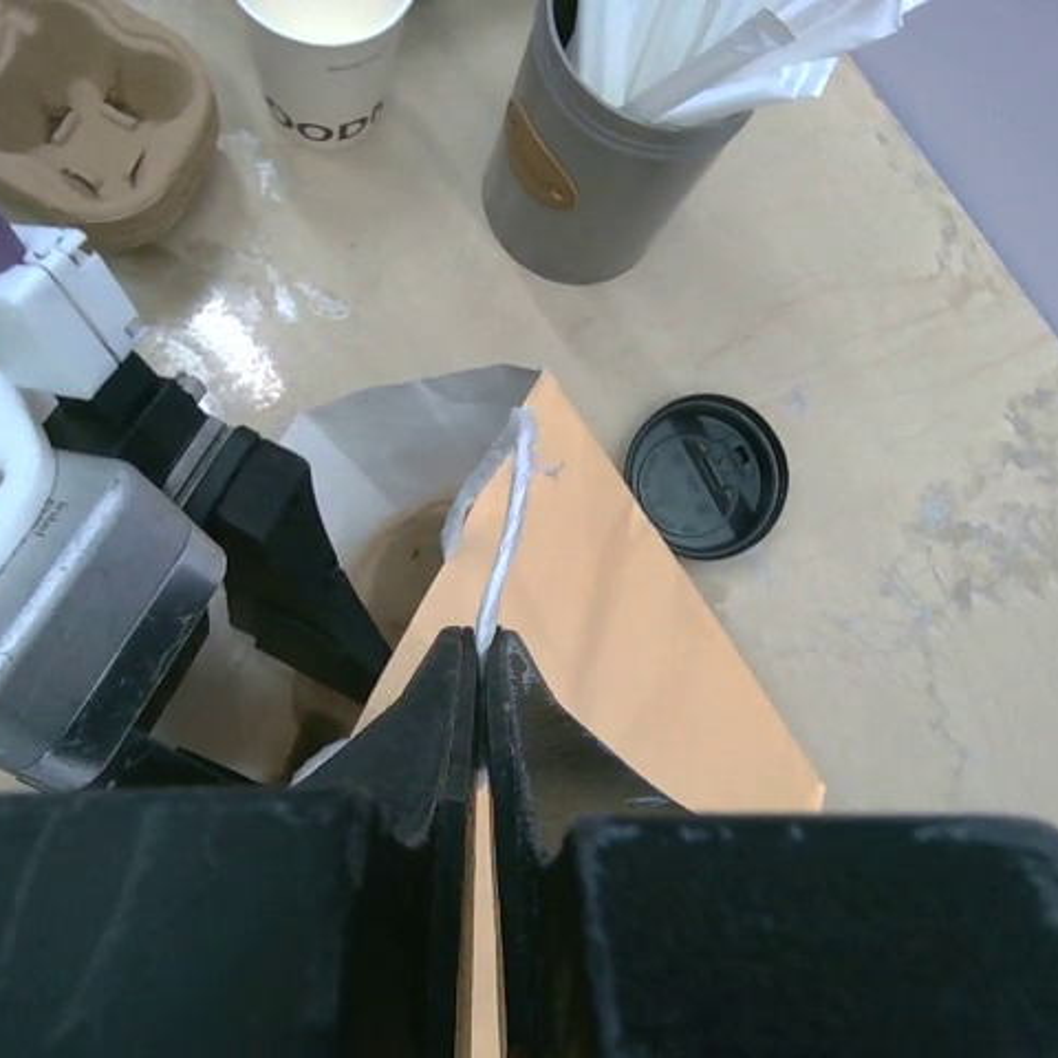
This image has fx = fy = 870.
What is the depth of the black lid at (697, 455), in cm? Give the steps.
Real span ≈ 8.9 cm
Edges: (666, 408), (754, 540)
Span in the image = √((754 - 666)² + (540 - 408)²) = 159 px
Depth = focal length · real span / span in the image = 870 · 8.9 / 159 = 48.7 cm
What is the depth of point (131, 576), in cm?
12.2
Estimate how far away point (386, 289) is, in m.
0.480
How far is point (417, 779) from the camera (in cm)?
8.2
